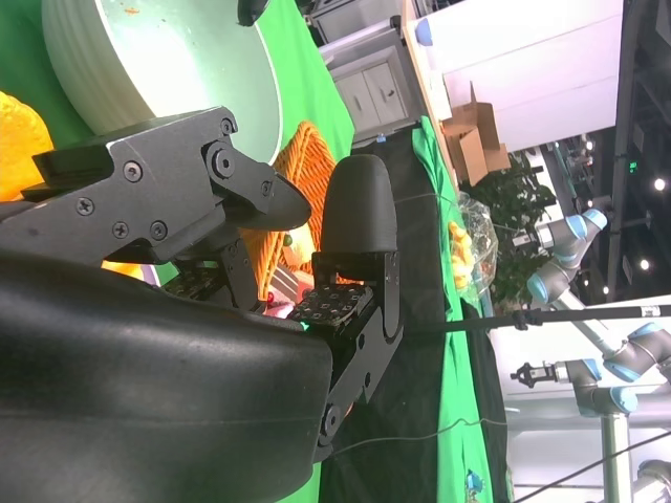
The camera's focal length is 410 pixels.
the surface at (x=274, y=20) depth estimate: 64 cm
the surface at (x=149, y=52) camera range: 34 cm
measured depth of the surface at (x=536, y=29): 226 cm
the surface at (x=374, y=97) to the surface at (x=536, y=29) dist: 97 cm
